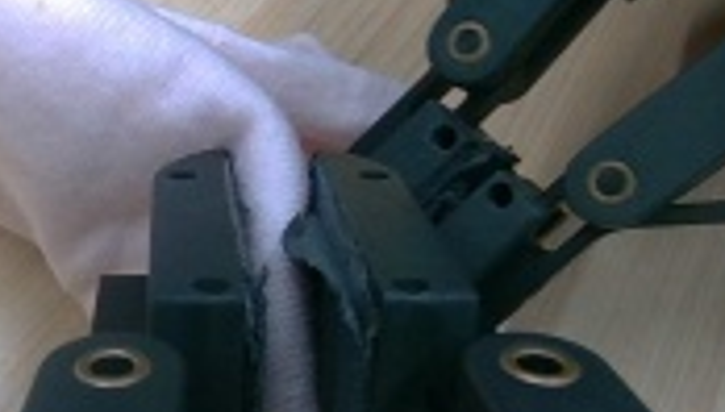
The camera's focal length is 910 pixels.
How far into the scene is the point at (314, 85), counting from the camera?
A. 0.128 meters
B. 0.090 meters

A.

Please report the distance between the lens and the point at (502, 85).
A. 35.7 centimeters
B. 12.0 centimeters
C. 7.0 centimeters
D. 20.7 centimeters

B.

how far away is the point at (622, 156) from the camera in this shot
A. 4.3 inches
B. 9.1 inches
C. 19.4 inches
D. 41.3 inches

A.

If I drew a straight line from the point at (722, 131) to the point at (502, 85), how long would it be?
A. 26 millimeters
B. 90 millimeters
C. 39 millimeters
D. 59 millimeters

A.

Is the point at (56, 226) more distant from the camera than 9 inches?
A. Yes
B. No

B.

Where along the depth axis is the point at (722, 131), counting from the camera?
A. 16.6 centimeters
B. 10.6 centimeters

B.

